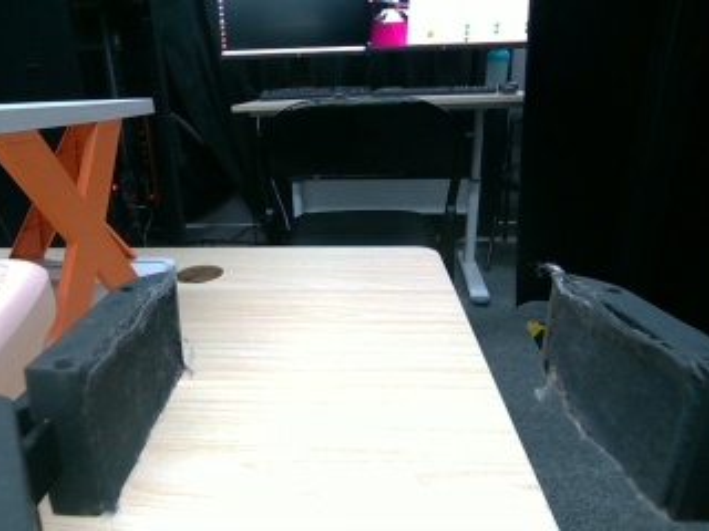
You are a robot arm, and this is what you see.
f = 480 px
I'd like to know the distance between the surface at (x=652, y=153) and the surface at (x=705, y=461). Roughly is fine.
53in
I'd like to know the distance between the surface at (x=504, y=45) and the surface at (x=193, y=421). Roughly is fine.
73in
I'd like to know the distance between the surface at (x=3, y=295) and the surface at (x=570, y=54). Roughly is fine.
54in
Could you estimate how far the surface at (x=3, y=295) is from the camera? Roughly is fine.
7in
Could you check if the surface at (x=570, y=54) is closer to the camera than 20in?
No
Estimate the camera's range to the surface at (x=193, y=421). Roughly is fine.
11in
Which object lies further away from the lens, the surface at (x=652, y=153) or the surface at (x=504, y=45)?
The surface at (x=504, y=45)
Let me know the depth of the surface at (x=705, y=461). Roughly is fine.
3in
